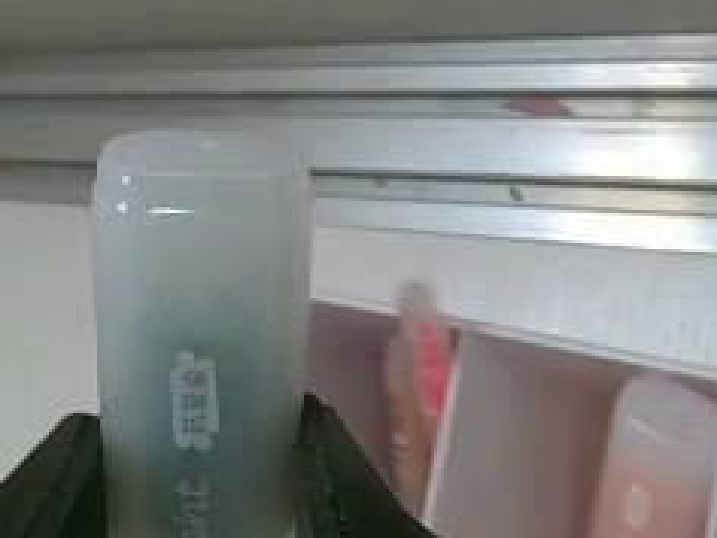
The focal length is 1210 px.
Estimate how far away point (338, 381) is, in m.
0.271
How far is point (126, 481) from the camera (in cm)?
13.6
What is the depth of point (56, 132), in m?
0.507
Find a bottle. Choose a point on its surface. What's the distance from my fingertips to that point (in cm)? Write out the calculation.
Where the fingertips would meet: at (206, 437), depth ≈ 14.9 cm
Bottle: at (663, 433), depth ≈ 24.2 cm
Ahead = object depth - fingertip depth = 24.2 - 14.9 = 9.3 cm
Right of the fingertips ≈ 8.9 cm
Down from the fingertips ≈ 1.1 cm
Distance = √(ahead² + right² + down²) = √(9.3² + 8.9² + 1.1²) = 12.9 cm
